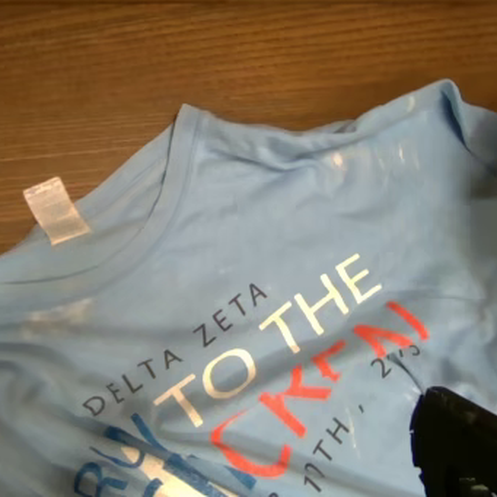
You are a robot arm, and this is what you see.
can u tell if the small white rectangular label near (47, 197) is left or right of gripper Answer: left
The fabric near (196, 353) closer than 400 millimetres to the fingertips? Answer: yes
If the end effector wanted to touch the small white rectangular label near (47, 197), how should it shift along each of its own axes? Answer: 99 millimetres to the left, 47 millimetres down, 232 millimetres forward
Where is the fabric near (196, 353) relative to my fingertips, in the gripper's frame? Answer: 3 millimetres to the right, 139 millimetres down, 181 millimetres forward
